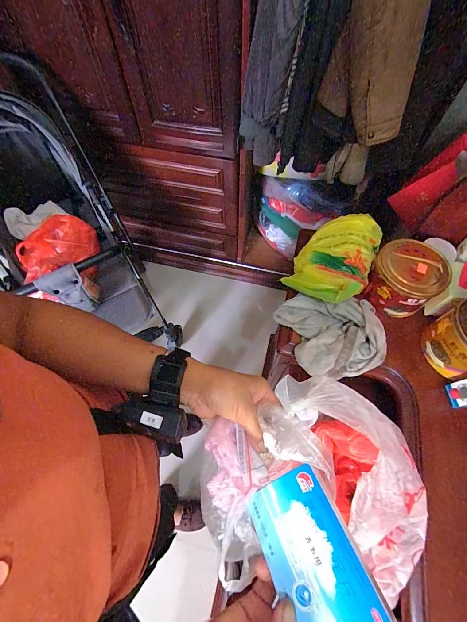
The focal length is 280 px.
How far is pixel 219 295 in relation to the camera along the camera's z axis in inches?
59.94

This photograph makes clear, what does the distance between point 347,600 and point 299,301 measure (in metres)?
0.458

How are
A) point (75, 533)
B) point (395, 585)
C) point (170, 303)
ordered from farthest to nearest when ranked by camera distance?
point (170, 303), point (395, 585), point (75, 533)

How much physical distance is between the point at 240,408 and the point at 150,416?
0.320 feet

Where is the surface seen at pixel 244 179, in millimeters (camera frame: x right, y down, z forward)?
(43, -526, 1106)

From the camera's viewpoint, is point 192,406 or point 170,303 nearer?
point 192,406

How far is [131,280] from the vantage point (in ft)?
3.353

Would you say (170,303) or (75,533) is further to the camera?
(170,303)

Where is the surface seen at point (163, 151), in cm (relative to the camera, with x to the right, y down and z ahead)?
(-26.4, -59.9, 103.9)

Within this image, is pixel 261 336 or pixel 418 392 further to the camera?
pixel 261 336

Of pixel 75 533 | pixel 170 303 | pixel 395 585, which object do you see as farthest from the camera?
pixel 170 303

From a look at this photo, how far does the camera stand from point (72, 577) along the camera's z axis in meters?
0.180

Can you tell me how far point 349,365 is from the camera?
1.800 ft

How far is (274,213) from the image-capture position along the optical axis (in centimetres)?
136.2

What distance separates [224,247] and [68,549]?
1.363 meters

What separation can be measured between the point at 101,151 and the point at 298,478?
1325 millimetres

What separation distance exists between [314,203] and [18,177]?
3.712 feet

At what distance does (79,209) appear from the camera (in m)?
1.165

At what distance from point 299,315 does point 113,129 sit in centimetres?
98.3

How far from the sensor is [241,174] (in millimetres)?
1068

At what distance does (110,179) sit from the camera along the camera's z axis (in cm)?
124.0

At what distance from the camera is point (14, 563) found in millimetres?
152

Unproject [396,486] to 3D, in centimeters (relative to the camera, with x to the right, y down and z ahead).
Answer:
(21.3, 23.1, 36.2)
